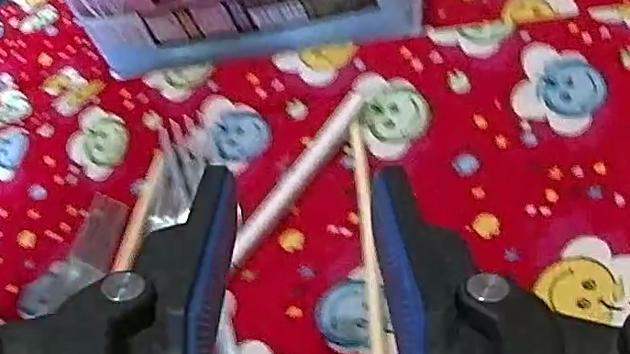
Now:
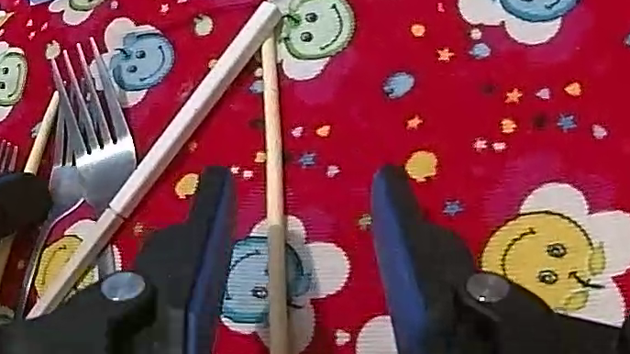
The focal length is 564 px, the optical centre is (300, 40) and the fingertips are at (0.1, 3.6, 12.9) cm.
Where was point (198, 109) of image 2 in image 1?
[299, 179]
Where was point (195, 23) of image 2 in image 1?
[290, 107]
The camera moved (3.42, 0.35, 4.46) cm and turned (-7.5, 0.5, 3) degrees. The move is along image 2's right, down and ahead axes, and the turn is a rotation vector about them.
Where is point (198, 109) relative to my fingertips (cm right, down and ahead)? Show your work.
Same point in image 1: (299, 179)
Lens distortion: small
Corrected for the turn = (299, 179) rotated by (7.5, -0.5, -3) degrees = (299, 103)
Shift in x = 299 - 198 = 101 px
Pixels from centre = 299 - 300 = -1 px
Depth = (focal length * move right - pixels from centre * move ahead) / shift = (564 * 3.42 - (-1) * 4.46) / 101 = (1928.88 - (-4.46)) / 101 = 1933.34 / 101 = 19.1 cm
Right of the camera = (x - centre x) * depth / focal length = (198 - 300) * 19.1 / 564 = -3.5 cm
Down from the camera = (y - centre y) * depth / focal length = (109 - 40) * 19.1 / 564 = 2.3 cm
From the fingertips = (right, down, depth) - fingertips = (-3.5, 2.3, 19.1) - (0.1, 3.6, 12.9) = (-3.6, -1.3, 6.2) cm
Between the fingers? no
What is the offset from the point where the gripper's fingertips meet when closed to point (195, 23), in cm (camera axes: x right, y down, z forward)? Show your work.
Same point in image 1: (290, 107)
Lens distortion: small
Corrected for the turn = (290, 107) rotated by (7.5, -0.5, -3) degrees = (287, 33)
Shift in x = 287 - 195 = 92 px
Pixels from centre = 287 - 300 = -13 px
Depth = (focal length * move right - pixels from centre * move ahead) / shift = (564 * 3.42 - (-13) * 4.46) / 92 = (1928.88 - (-57.98)) / 92 = 1986.86 / 92 = 21.6 cm
Right of the camera = (x - centre x) * depth / focal length = (195 - 300) * 21.6 / 564 = -4.0 cm
Down from the camera = (y - centre y) * depth / focal length = (23 - 40) * 21.6 / 564 = -0.7 cm
From the fingertips = (right, down, depth) - fingertips = (-4.0, -0.7, 21.6) - (0.1, 3.6, 12.9) = (-4.1, -4.3, 8.7) cm
Between the fingers? no
